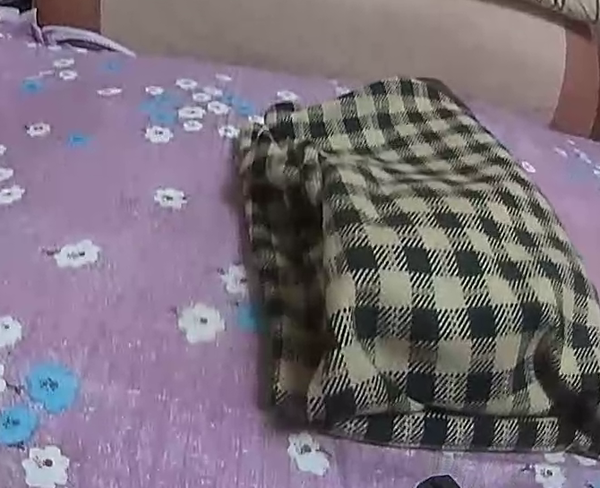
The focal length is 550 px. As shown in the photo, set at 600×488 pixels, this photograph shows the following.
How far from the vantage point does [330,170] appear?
309 millimetres

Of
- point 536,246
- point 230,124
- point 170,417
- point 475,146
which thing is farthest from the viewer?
point 230,124

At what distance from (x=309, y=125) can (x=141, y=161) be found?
0.130 meters

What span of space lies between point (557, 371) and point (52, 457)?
235 millimetres

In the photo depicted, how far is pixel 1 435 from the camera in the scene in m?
0.194

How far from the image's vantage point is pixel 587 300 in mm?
272

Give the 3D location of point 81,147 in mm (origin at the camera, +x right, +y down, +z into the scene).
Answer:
(-166, -79, 400)

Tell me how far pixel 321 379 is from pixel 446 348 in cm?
5.8

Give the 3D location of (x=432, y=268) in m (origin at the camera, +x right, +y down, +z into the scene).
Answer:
(0.060, 0.010, 0.245)

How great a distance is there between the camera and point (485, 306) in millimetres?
239

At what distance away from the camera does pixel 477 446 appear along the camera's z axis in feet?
0.811

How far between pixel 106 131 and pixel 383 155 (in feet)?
0.734

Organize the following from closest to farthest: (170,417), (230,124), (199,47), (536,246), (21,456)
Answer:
(21,456), (170,417), (536,246), (230,124), (199,47)

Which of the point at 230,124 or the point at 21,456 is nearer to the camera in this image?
the point at 21,456

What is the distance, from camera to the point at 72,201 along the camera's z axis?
34.0 centimetres

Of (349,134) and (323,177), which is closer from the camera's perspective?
(323,177)

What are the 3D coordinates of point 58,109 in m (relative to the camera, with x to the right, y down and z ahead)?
(-0.208, -0.125, 0.447)

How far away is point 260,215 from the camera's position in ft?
1.151

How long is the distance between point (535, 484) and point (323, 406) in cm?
12.3

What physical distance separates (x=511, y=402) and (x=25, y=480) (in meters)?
0.220

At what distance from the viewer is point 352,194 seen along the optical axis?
0.282 m

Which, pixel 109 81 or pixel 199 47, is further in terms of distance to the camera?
pixel 199 47

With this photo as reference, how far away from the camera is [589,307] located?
27.0 centimetres
